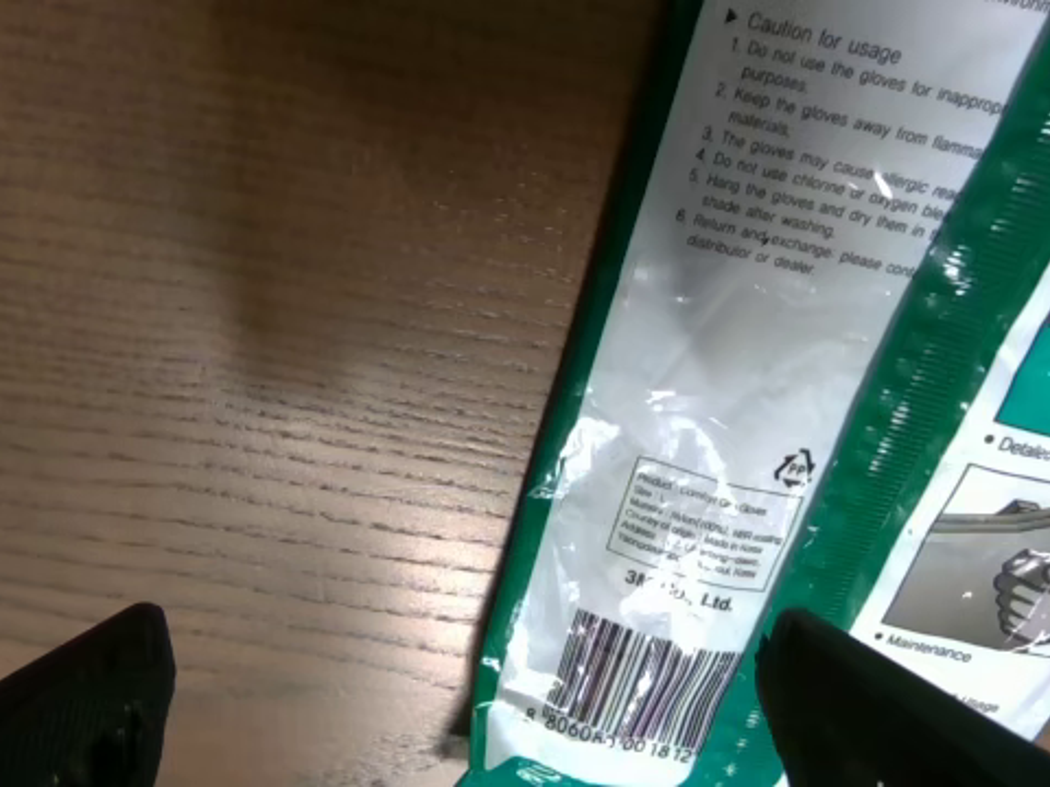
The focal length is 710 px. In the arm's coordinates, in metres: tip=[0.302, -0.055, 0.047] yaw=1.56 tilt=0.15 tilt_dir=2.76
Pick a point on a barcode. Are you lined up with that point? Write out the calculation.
Barcode: at (639, 689)
Where the gripper would land: (443, 477)
Gap right in the image ≈ 0.042 m
Gap up in the image ≈ -0.046 m
Image right, in the arm's axes = (cos(yaw), sin(yaw)) = (cos(1.56), sin(1.56)) = (0.011, 1.000)
Image up, in the arm's axes = (-sin(yaw), cos(yaw)) = (-1.000, 0.011)
Move = gap right × image right + gap up × image up = 0.042 × (0.011, 1.000) + (-0.046) × (-1.000, 0.011) = (0.046, 0.041) m
New position = tip + move = (0.302, -0.055) + (0.046, 0.041) = (0.348, -0.014) m
Length of the move = √(0.046² + 0.041²) = 0.062 m
Lined up (within 0.02 m)? 0.062 ≥ 0.02, so no
